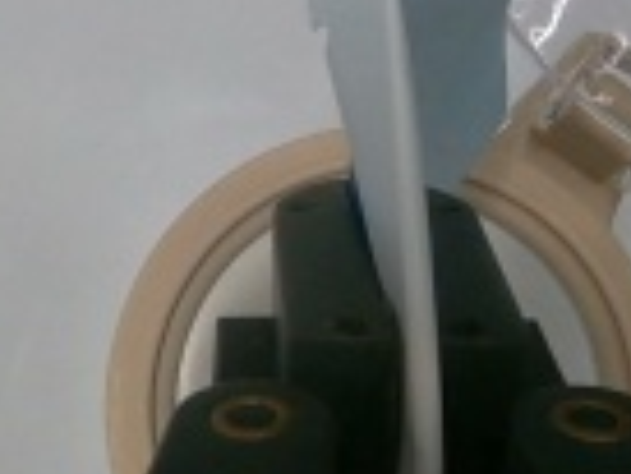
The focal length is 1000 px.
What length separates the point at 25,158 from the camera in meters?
0.234

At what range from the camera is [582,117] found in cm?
13.5

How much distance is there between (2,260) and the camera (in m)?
0.231

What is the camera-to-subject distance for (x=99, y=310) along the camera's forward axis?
0.756ft

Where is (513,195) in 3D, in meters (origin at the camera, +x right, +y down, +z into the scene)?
(0.028, -0.006, 0.144)

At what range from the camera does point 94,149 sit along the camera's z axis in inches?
9.28

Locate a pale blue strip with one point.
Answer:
[403, 34]

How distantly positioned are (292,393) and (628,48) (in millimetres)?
72

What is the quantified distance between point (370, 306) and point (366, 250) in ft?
0.040

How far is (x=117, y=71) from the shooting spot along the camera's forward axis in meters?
0.239

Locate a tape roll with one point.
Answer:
(149,338)

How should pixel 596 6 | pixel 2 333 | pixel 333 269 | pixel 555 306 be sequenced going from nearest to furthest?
pixel 333 269 < pixel 596 6 < pixel 555 306 < pixel 2 333

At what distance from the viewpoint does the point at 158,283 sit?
0.456 feet

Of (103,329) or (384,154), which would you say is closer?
(384,154)

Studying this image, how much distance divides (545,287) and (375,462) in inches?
2.61

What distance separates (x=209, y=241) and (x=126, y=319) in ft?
0.052

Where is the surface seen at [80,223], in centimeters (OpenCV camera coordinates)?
(-5.5, -0.3, 23.3)

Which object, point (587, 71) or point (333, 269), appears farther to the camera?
point (587, 71)

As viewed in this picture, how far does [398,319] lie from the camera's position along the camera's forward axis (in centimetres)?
9.2
